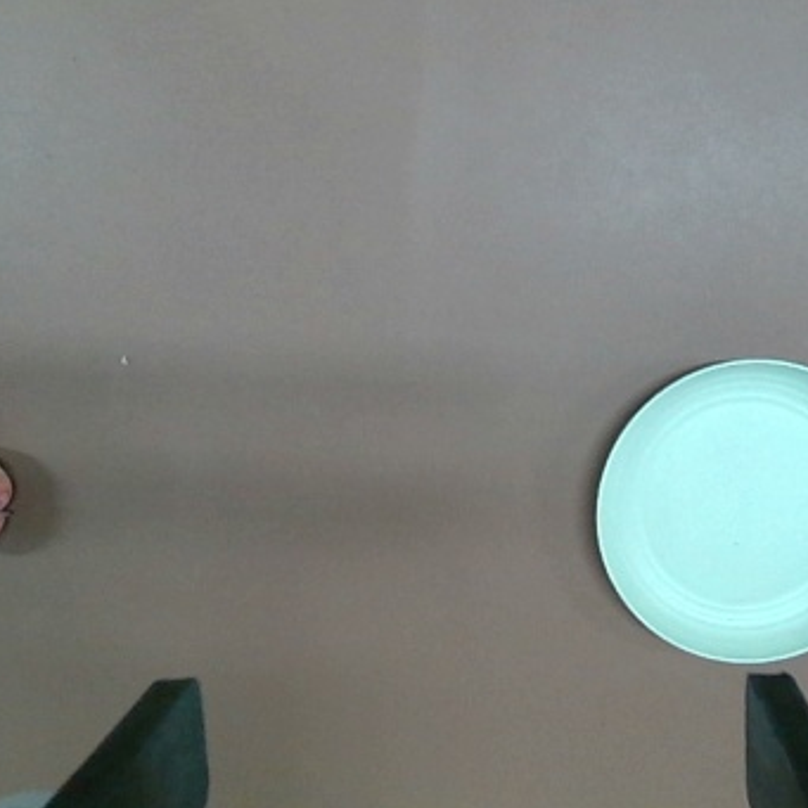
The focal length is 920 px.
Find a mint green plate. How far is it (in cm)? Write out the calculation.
Location: (754, 491)
Edges: (753, 361), (753, 662)
Size in the image = 662 − 361 = 301 px
Actual size ≈ 22.2 cm
Distance = focal length × actual size / size in the image = 920 × 22.2 / 301 = 67.9 cm
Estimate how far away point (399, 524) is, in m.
0.682
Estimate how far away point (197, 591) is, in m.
0.691
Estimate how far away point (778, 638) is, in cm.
67.2
